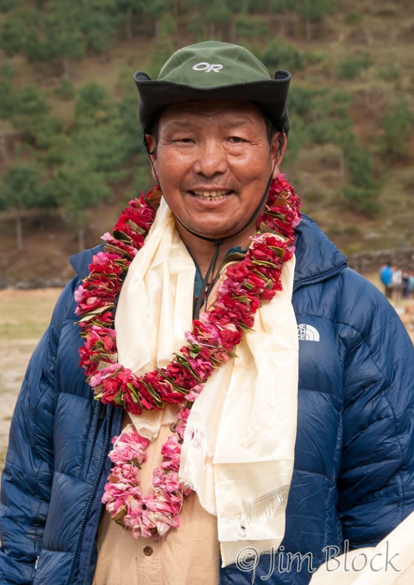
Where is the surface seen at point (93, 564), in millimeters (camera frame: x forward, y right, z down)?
(2197, -311, 746)

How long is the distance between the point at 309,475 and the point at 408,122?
5325 cm

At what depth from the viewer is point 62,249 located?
1602 inches

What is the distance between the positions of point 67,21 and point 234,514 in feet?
204

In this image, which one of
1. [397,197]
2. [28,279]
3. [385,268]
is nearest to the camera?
[385,268]

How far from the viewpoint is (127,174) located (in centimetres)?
4447

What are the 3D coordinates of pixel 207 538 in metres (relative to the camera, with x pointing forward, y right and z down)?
(2.14, 0.00, 0.66)

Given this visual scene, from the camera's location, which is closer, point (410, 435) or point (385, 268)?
point (410, 435)

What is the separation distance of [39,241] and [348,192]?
17.4 meters

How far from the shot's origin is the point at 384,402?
2.16 metres

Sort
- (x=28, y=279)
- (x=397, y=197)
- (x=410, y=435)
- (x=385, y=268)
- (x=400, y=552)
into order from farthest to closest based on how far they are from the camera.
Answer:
1. (x=397, y=197)
2. (x=28, y=279)
3. (x=385, y=268)
4. (x=410, y=435)
5. (x=400, y=552)

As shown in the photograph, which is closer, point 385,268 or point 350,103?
point 385,268

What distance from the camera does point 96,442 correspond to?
2.26 meters

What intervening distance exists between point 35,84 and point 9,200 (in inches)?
756

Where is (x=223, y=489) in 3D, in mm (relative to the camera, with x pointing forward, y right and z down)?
(2086, 44, 513)

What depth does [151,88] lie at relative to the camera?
2.25 m

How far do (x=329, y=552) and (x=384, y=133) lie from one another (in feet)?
172

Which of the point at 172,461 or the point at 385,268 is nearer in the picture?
the point at 172,461

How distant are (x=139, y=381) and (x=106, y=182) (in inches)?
1674

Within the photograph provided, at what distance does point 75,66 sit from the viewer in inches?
2301

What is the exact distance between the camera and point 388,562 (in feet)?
4.07

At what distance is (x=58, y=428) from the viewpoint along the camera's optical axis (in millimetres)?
2330

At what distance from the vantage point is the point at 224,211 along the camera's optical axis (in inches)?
91.1
